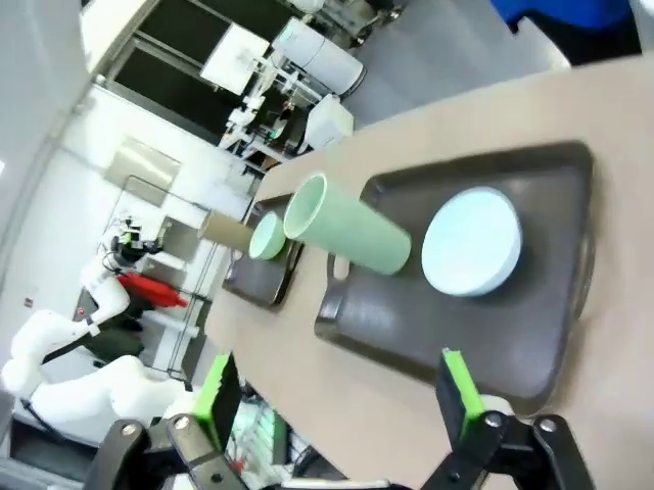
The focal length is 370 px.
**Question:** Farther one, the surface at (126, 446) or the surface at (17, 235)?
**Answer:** The surface at (17, 235)

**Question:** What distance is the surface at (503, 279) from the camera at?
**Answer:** Roughly 12.8 inches

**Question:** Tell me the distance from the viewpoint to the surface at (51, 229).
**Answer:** Roughly 121.2 inches

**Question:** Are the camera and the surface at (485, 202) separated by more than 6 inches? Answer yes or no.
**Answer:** Yes

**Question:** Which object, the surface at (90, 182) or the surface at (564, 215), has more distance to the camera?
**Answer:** The surface at (90, 182)

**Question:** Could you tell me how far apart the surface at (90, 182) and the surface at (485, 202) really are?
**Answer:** Roughly 159.5 inches

